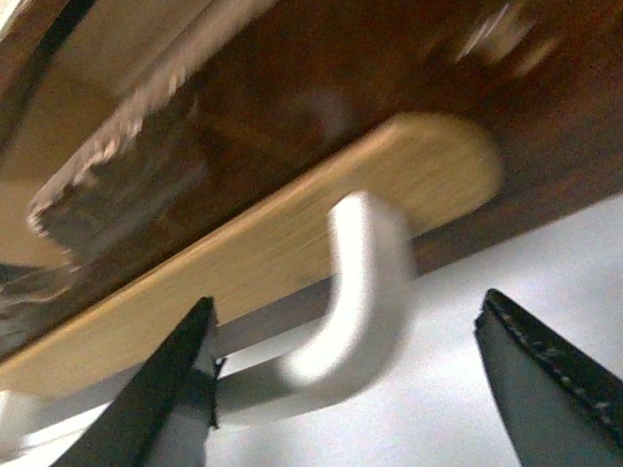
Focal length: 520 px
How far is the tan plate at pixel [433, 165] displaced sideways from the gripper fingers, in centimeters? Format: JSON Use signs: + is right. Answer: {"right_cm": 1.9}
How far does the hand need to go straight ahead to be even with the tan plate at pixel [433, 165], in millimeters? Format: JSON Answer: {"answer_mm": 9}
